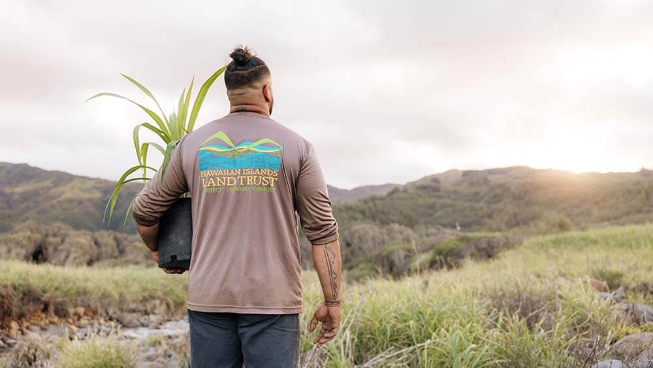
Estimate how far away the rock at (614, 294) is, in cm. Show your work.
Edges: (600, 297), (625, 290)
Real size ≈ 35.3 cm
Size in the image = √((625 − 600)² + (297 − 290)²) = 26 px
Focal length ≈ 530 px
Distance = focal length × real size ÷ size in the image = 530 × 35.3 ÷ 26 = 719.6 cm
